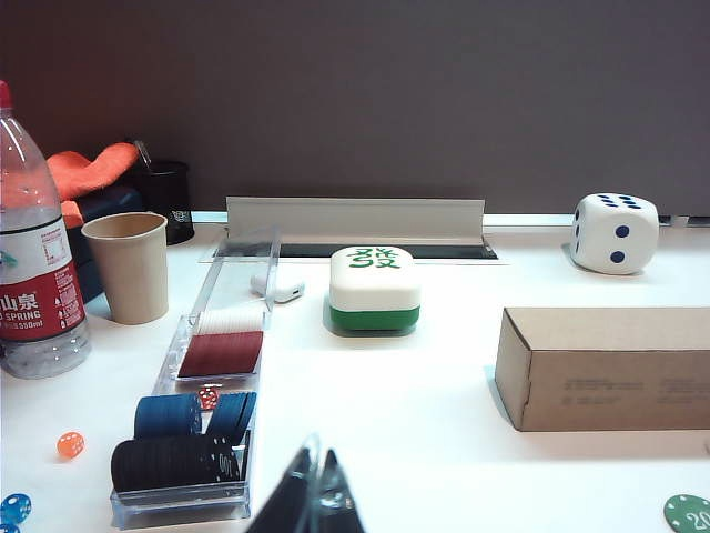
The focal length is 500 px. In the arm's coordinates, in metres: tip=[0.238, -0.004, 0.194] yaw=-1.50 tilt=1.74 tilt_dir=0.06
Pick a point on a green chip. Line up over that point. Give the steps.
Green chip: pixel (690, 513)
Spot straight below the gripper: below the image
Offset right in the image ≈ 0.197 m
Offset up in the image ≈ 0.155 m
Image right, in the arm's axes = (cos(yaw), sin(yaw)) = (cos(-1.50), sin(-1.50)) = (0.071, -0.997)
Image up, in the arm's axes = (-sin(yaw), cos(yaw)) = (0.997, 0.071)
Move = offset right × image right + offset up × image up = 0.197 × (0.071, -0.997) + 0.155 × (0.997, 0.071) = (0.169, -0.185) m
Goal = tip + move = (0.238, -0.004) + (0.169, -0.185) = (0.407, -0.189) m
Distance to move = √(0.169² + (-0.185)²) = 0.251 m
Lined up already (within 0.02 m)? 0.251 ≥ 0.02, so no
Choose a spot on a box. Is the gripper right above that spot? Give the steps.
Box: pixel (610, 372)
Spot straight below the gripper: below the image
Offset right in the image ≈ 0.174 m
Offset up in the image ≈ 0.226 m
Image right, in the arm's axes = (cos(yaw), sin(yaw)) = (cos(-1.50), sin(-1.50)) = (0.071, -0.997)
Image up, in the arm's axes = (-sin(yaw), cos(yaw)) = (0.997, 0.071)
Move = offset right × image right + offset up × image up = 0.174 × (0.071, -0.997) + 0.226 × (0.997, 0.071) = (0.238, -0.157) m
Goal = tip + move = (0.238, -0.004) + (0.238, -0.157) = (0.476, -0.161) m
Distance to move = √(0.238² + (-0.157)²) = 0.285 m
Lined up (within 0.02 m)? 0.285 ≥ 0.02, so no
